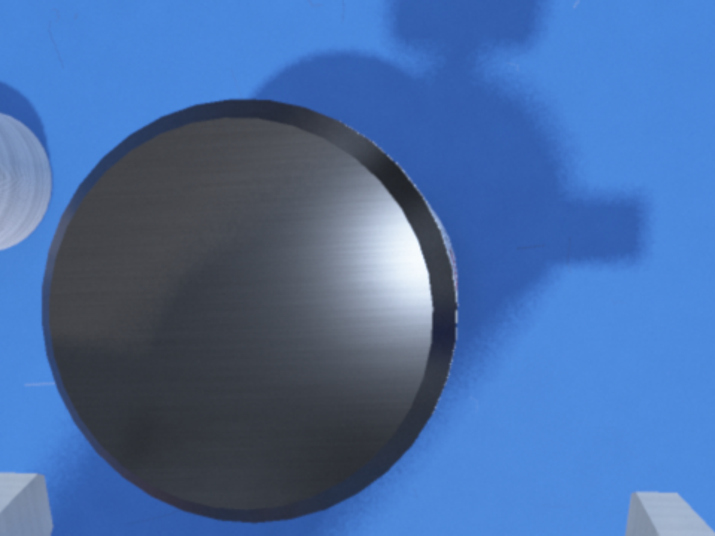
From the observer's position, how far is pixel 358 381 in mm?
110

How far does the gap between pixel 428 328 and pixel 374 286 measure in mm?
11

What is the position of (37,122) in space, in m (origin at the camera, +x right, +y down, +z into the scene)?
(-0.109, -0.050, 0.235)

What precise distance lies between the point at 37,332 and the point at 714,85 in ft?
0.79

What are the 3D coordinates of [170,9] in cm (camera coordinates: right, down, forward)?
(-6.3, -8.7, 22.7)

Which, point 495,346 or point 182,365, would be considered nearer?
point 182,365

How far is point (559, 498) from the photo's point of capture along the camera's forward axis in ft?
0.70

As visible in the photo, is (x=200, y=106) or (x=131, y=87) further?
(x=131, y=87)

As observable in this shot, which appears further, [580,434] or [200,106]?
[580,434]

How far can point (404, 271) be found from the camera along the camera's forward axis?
10.8 centimetres

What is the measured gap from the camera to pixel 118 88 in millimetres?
231

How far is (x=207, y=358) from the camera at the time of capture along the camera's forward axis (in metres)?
0.11

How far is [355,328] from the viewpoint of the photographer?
0.11 meters

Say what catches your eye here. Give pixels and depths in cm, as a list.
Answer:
- can [249,310]: 11.2 cm

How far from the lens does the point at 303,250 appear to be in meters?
0.11

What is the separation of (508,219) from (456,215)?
17 mm

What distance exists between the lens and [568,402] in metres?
0.21
